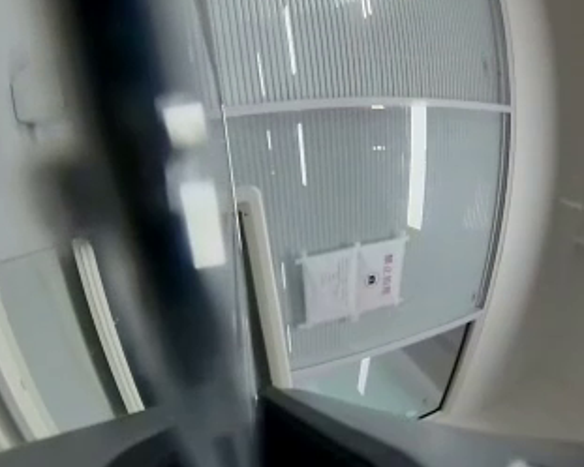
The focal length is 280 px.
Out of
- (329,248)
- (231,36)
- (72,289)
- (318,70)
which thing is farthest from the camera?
(329,248)

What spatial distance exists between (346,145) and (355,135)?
0.157 feet

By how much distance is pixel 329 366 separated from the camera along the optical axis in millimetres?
1217

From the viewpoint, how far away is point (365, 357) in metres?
1.268

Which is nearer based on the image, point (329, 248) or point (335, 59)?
point (335, 59)

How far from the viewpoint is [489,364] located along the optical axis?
1731 millimetres

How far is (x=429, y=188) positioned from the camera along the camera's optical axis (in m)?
1.116

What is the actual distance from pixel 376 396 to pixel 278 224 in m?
1.373

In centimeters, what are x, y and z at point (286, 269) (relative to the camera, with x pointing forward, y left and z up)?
(101.7, 1.9, -12.8)

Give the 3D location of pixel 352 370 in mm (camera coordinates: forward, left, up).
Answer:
(1468, -348, -749)

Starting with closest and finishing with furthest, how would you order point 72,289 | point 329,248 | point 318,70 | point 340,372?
point 72,289 → point 318,70 → point 329,248 → point 340,372

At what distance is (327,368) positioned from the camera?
1215mm

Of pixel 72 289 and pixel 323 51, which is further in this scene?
pixel 323 51

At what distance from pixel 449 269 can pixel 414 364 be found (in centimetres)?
72.4

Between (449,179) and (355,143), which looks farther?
(449,179)

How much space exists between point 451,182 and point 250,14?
0.987 metres

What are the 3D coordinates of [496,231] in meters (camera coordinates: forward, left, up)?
(1.336, -1.052, 0.022)

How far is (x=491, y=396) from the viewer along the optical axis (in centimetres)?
192.9

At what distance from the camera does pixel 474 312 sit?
4.778 feet

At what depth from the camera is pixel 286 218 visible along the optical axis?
0.964 meters

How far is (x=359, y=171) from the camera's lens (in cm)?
100.0

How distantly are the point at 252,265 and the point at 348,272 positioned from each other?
78.8 cm

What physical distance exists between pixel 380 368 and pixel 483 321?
2.217 ft
